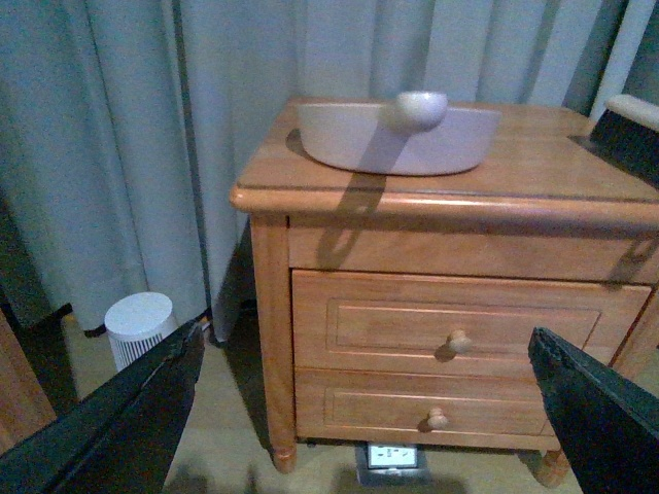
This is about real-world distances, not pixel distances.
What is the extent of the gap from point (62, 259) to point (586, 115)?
95.9 cm

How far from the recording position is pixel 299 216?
39.6cm

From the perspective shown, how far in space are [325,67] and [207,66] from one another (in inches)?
7.58

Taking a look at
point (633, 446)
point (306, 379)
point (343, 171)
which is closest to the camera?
point (633, 446)

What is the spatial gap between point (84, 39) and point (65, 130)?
14.3 centimetres

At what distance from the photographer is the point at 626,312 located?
43.7 centimetres

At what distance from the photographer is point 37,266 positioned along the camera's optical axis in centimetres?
79.9

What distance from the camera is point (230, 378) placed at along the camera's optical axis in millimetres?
819

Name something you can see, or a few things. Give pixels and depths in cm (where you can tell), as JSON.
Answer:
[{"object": "dustpan", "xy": [396, 138]}, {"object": "small white fan heater", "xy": [139, 326]}, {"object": "floor socket", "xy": [390, 455], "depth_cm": 63.7}]

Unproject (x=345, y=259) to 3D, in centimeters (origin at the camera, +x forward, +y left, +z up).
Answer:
(42.2, -1.7, -0.7)

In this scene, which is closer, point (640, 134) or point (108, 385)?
point (108, 385)

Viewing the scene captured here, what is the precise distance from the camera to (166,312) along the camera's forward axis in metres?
0.648

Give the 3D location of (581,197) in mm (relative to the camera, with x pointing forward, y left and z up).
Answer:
(375, -232, 51)

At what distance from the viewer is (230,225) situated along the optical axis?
77.6cm

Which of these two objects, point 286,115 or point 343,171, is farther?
point 286,115

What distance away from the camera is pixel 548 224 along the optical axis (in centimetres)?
37.8

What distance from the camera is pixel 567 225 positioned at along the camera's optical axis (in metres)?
0.378

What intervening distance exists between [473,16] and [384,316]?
48.0 cm
